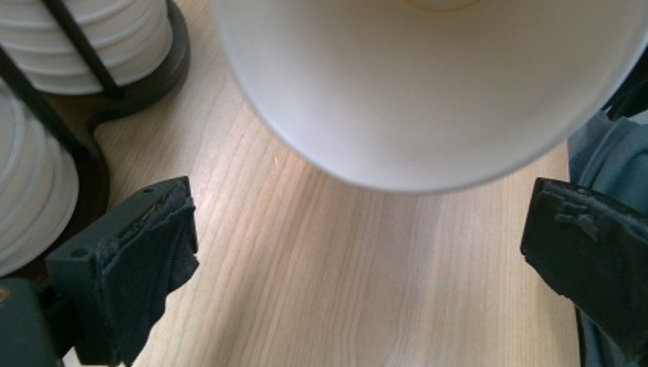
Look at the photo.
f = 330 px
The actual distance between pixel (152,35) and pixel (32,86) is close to 67 millimetres.
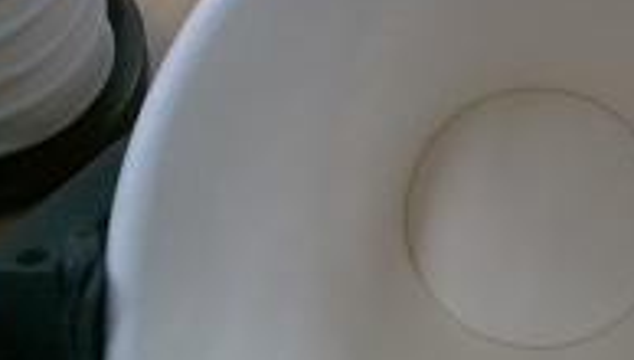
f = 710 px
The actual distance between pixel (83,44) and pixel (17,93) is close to 22 millimetres.
